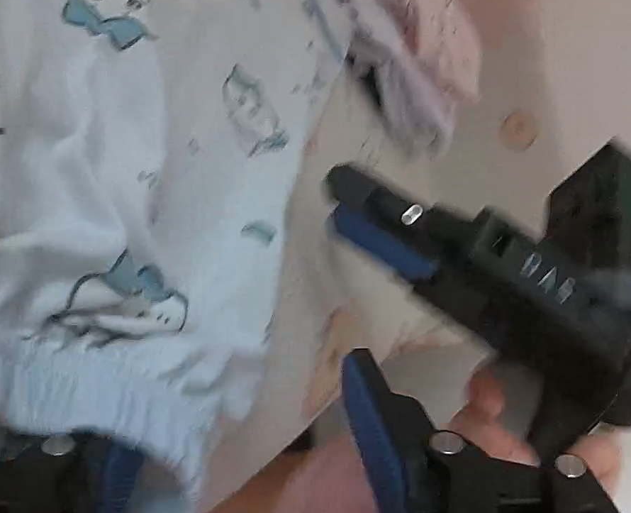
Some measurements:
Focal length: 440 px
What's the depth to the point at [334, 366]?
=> approx. 29.2 centimetres
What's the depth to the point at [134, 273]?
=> approx. 11.3 centimetres
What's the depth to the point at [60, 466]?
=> approx. 6.5 centimetres
